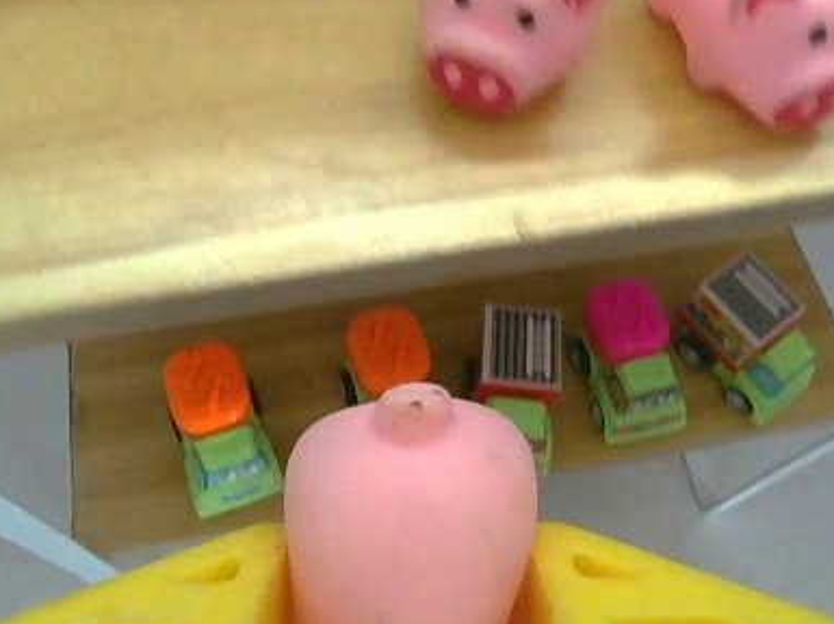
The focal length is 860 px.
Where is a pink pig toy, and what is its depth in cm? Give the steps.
Pixel: (414, 484)
Edges: (291, 577), (523, 577)
Span in pixels = 523 - 291 = 232 px
True span ≈ 2.3 cm
Depth = focal length · true span / span in pixels = 860 · 2.3 / 232 = 8.5 cm
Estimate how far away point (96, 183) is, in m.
0.144
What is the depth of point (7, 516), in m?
0.210
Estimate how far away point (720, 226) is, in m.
0.153
